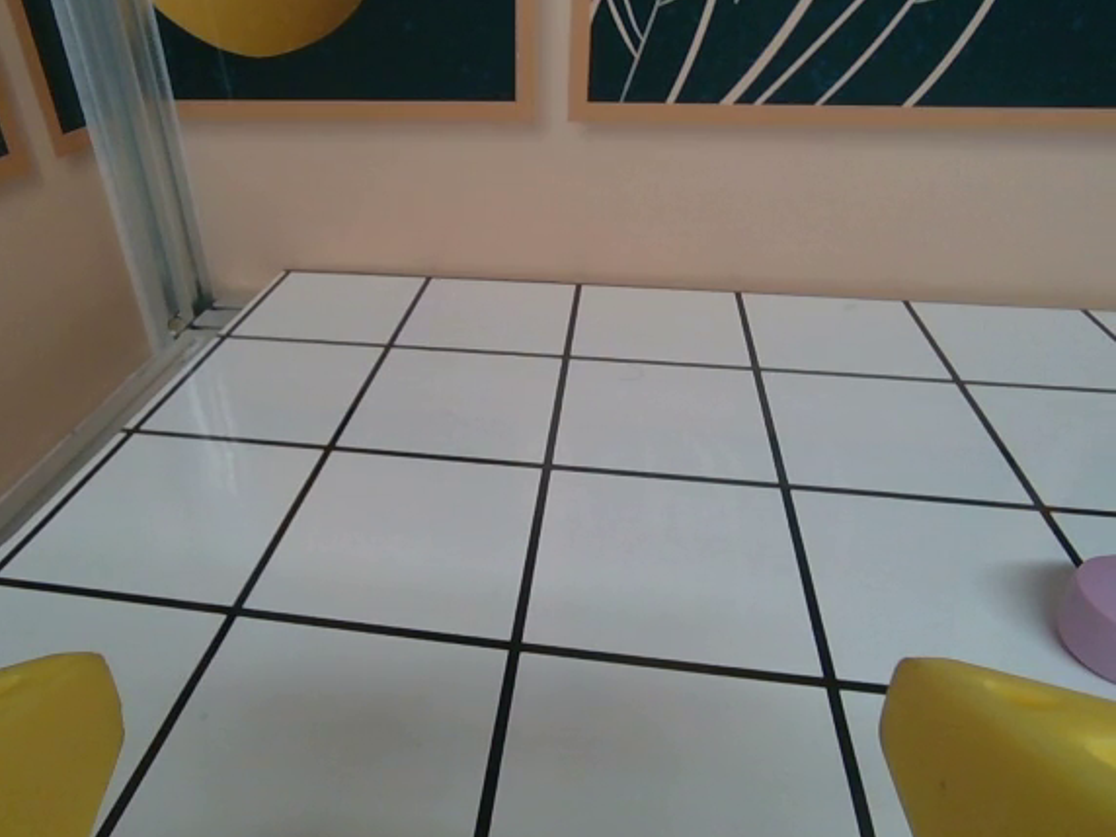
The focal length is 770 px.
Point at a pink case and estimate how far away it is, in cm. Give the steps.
Location: (1093, 615)
Edge pixels: (1085, 562), (1085, 666)
Span in the image = 666 - 562 = 104 px
True span: about 3.2 cm
Depth = focal length * true span / span in the image = 770 * 3.2 / 104 = 23.7 cm
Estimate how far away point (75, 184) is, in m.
0.450
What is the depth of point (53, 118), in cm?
43.1
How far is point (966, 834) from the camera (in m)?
0.079
